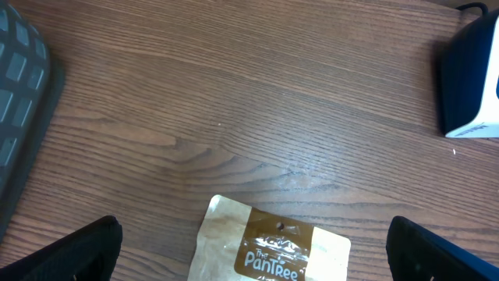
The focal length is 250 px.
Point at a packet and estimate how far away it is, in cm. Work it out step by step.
Position in the image: (259, 246)
Endpoints: (197, 238), (344, 238)
Apparent size = 344 - 197 = 147 px
Real size ≈ 15.4 cm
Depth = focal length × real size / apparent size = 250 × 15.4 / 147 = 26.2 cm
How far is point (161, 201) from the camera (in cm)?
26.9
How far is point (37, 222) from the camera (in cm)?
26.1
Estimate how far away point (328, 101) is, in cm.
29.3
